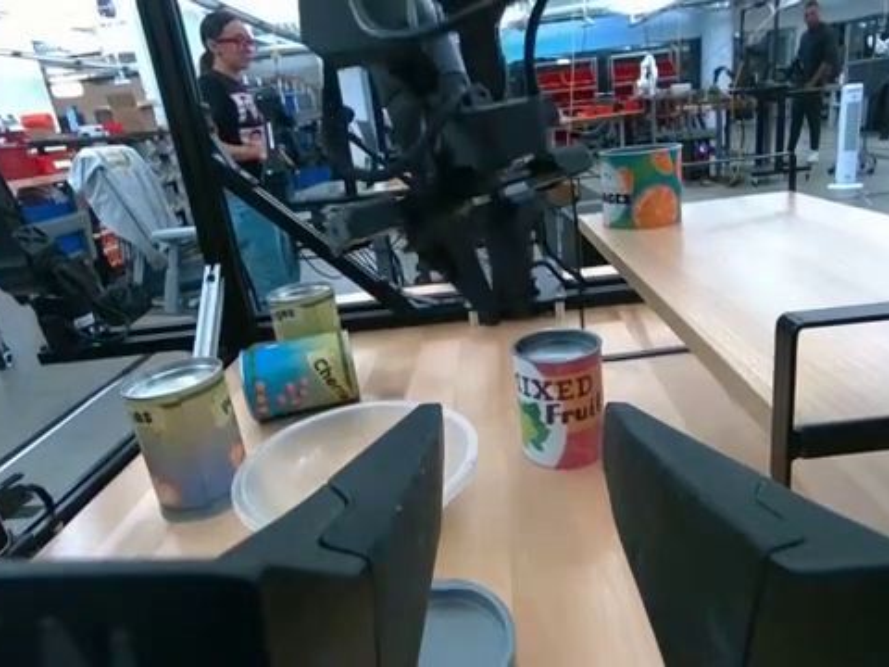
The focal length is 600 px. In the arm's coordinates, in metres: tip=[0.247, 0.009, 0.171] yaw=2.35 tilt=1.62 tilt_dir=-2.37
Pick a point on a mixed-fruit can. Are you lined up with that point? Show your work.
Mixed-fruit can: pixel (556, 397)
Where the gripper would land if it went straight down: below the picture
Error right in the picture ≈ 0.031 m
Error up in the picture ≈ 0.282 m
Picture right, in the arm's axes = (cos(yaw), sin(yaw)) = (cos(2.35), sin(2.35)) = (-0.703, 0.711)
Picture up, in the arm's axes = (-sin(yaw), cos(yaw)) = (-0.711, -0.703)
Move = error right × picture right + error up × picture up = 0.031 × (-0.703, 0.711) + 0.282 × (-0.711, -0.703) = (-0.222, -0.176) m
Goal = tip + move = (0.247, 0.009) + (-0.222, -0.176) = (0.025, -0.167) m
Distance to move = √((-0.222)² + (-0.176)²) = 0.283 m
Lined up (within 0.02 m)? 0.283 ≥ 0.02, so no
